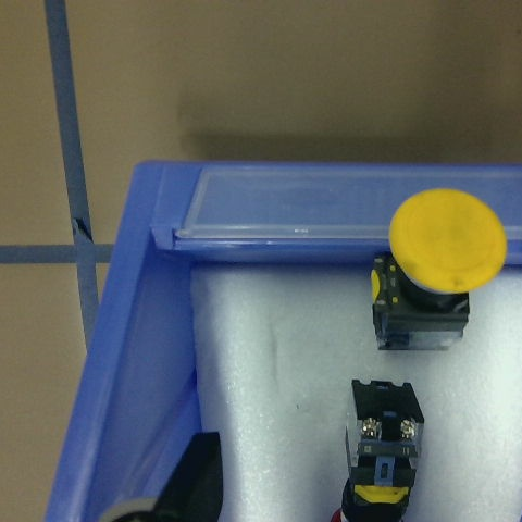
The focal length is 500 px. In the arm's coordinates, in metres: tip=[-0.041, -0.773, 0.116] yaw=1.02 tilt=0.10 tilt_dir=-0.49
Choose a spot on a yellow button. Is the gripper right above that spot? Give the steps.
Yellow button: pixel (446, 236)
Spot straight below the gripper: (357, 343)
Gap right in the picture ≈ 0.025 m
Gap up in the picture ≈ 0.064 m
Picture right, in the arm's axes = (cos(yaw), sin(yaw)) = (cos(1.02), sin(1.02)) = (0.523, 0.852)
Picture up, in the arm's axes = (-sin(yaw), cos(yaw)) = (-0.852, 0.523)
Move = gap right · picture right + gap up · picture up = 0.025 · (0.523, 0.852) + 0.064 · (-0.852, 0.523) = (-0.041, 0.055) m
New position = tip + move = (-0.041, -0.773) + (-0.041, 0.055) = (-0.082, -0.718) m
Length of the move = √((-0.041)² + 0.055²) = 0.069 m
Lined up (within 0.02 m)? 0.069 ≥ 0.02, so no
